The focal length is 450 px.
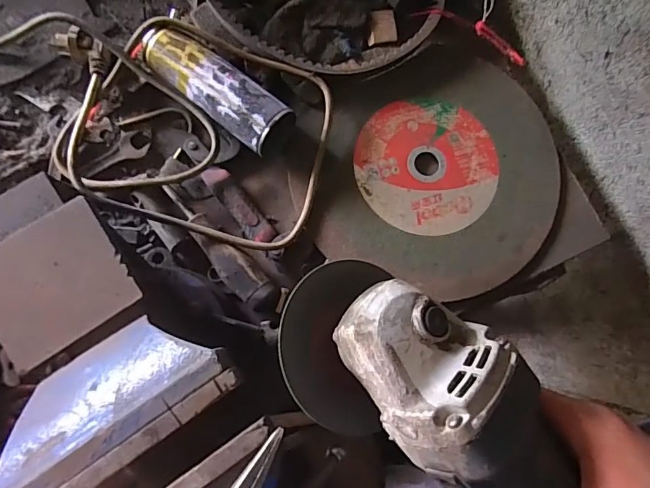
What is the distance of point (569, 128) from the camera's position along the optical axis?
470 millimetres

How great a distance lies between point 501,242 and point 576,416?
22.6cm

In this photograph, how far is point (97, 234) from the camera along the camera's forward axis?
1.022 feet

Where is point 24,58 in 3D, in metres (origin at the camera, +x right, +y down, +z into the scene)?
(-0.298, -0.185, 0.469)

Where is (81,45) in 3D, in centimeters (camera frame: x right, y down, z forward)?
(-23.2, -19.0, 44.6)

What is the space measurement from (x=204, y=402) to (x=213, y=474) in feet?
0.119

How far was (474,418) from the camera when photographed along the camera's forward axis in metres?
0.194

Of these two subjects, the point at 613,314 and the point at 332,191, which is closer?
the point at 332,191

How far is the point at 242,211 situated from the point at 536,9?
1.172 ft

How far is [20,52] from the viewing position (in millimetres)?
467

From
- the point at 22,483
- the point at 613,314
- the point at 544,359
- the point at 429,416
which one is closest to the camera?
the point at 429,416

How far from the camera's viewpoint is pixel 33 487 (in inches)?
9.50

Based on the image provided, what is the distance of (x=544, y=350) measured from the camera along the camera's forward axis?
2.555 feet

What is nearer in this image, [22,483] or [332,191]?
[22,483]

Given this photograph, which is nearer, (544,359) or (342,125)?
(342,125)

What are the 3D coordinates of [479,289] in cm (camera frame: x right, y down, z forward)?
(14.7, 4.3, 41.5)

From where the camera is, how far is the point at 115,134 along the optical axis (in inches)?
18.25

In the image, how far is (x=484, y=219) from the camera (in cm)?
43.4

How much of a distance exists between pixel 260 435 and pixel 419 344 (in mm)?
99

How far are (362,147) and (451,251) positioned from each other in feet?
0.449

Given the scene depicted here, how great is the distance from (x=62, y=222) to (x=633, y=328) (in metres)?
0.597

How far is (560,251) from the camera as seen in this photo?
1.402ft

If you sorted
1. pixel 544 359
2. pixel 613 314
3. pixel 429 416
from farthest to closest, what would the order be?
1. pixel 544 359
2. pixel 613 314
3. pixel 429 416
